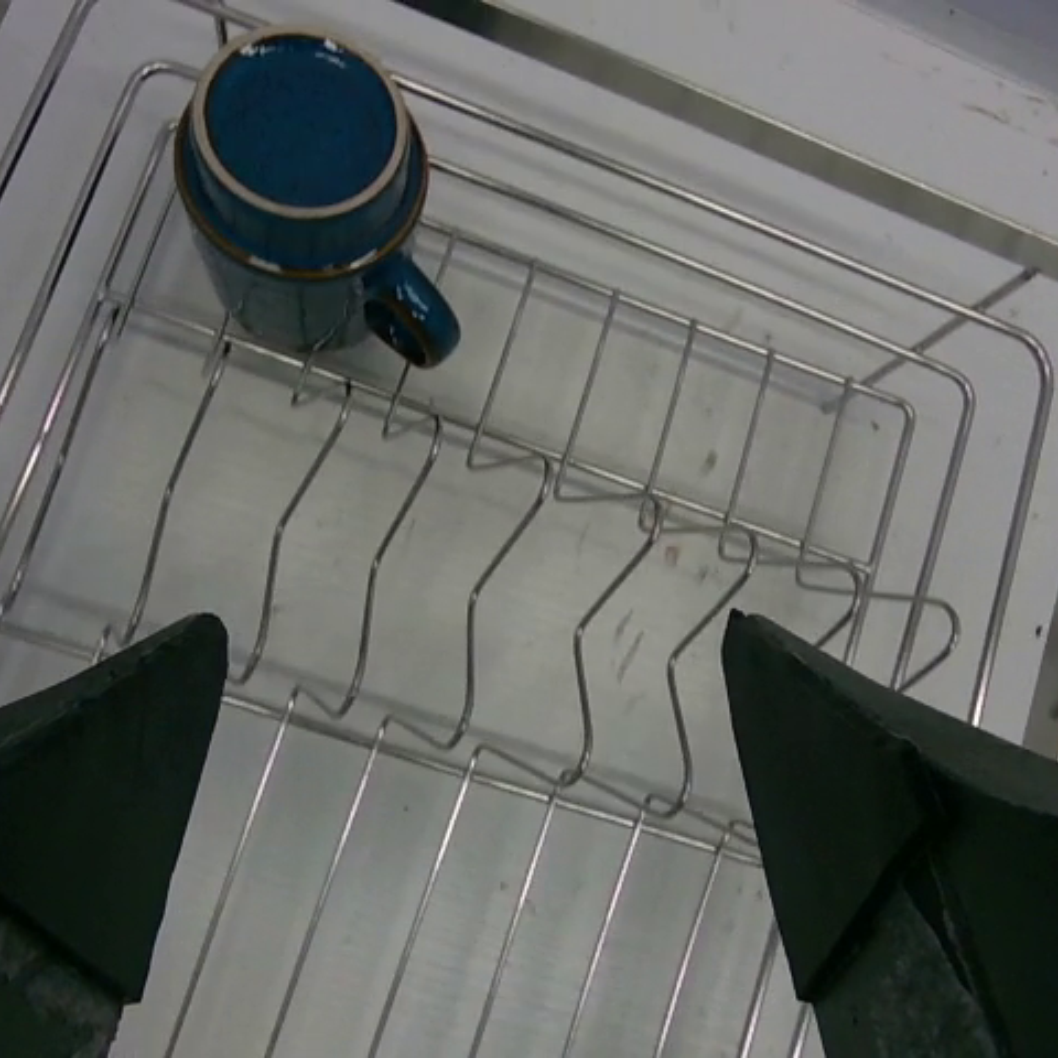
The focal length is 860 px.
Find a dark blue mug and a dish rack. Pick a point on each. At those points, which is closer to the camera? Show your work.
Dark blue mug: pixel (296, 148), depth ≈ 20.2 cm
Dish rack: pixel (472, 838), depth ≈ 29.9 cm
Depths: 20.2 < 29.9
Answer: dark blue mug
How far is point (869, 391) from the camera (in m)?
0.33
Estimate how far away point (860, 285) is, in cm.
34.2
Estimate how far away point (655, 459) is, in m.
0.32
